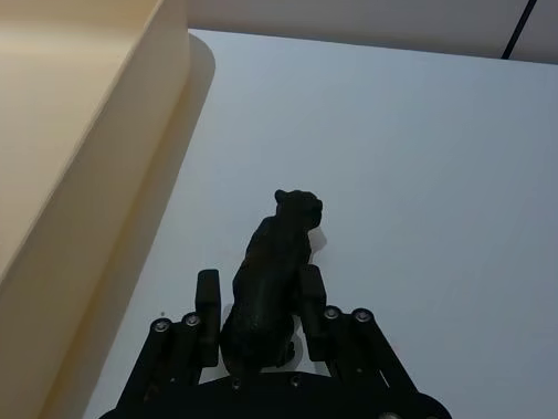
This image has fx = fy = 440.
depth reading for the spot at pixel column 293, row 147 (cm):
26
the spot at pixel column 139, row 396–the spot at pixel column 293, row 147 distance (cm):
17
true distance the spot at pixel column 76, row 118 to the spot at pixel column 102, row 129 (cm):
12
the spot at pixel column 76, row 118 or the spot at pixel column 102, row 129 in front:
spot at pixel column 102, row 129
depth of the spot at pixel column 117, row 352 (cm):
19
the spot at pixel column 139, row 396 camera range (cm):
12
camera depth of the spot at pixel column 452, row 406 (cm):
18
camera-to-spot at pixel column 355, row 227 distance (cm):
23
